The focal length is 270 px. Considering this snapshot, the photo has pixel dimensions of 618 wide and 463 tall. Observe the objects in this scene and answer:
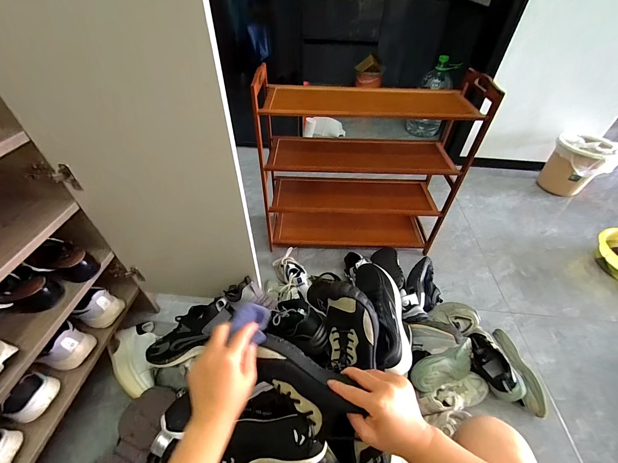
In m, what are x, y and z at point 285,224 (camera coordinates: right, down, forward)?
(-0.098, -0.032, 1.167)

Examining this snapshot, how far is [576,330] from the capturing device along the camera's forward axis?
3.061 ft

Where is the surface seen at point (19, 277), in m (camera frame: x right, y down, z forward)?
(-0.616, 0.098, 0.586)

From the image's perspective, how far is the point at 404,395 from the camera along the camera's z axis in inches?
13.78

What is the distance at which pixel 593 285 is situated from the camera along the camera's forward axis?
3.442 ft

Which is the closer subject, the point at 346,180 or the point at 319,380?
the point at 319,380

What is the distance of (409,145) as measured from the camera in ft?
3.064

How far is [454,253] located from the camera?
113.9cm

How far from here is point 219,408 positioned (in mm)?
322

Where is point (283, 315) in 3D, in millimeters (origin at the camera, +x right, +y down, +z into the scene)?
(-63, 203, 668)

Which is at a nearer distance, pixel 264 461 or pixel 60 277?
pixel 264 461

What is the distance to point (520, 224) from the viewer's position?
1.272 m

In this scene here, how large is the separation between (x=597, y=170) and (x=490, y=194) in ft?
1.316

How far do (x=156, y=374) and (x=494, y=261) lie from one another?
125.3 cm

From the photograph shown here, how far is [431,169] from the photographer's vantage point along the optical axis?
0.943 m

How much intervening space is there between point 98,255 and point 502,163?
6.637 feet

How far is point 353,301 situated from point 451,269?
68.5 cm

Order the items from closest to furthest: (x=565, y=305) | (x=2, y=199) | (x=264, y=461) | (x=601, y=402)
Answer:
(x=264, y=461) < (x=2, y=199) < (x=601, y=402) < (x=565, y=305)

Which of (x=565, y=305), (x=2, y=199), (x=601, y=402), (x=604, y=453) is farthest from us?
(x=565, y=305)

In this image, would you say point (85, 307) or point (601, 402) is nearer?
point (85, 307)

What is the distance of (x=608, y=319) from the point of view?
932 mm

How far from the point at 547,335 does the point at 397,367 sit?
617 mm

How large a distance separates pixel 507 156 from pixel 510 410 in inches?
55.09
